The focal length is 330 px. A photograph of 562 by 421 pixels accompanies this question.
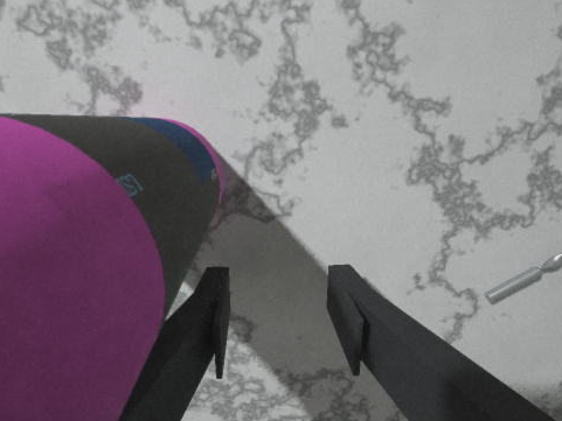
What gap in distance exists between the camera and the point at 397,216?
0.15 meters

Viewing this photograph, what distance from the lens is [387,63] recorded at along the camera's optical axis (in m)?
0.14

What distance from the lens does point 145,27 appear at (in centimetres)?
12.7

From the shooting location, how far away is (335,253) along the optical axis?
15.7 centimetres

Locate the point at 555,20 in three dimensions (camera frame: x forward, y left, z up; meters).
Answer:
(0.138, -0.106, 0.074)

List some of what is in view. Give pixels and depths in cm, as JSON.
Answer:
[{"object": "bottle", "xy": [27, 286], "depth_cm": 2.8}]

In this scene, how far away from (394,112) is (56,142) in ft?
0.42

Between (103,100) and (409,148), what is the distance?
0.428 ft

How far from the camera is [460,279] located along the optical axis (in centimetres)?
16.5

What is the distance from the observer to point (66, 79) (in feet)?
0.42

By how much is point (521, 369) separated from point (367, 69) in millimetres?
172

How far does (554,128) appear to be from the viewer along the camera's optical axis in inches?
5.86

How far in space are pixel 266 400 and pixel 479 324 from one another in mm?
116

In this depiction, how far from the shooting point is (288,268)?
0.517 ft

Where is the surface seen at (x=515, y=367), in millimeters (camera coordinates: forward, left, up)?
(181, -121, -82)
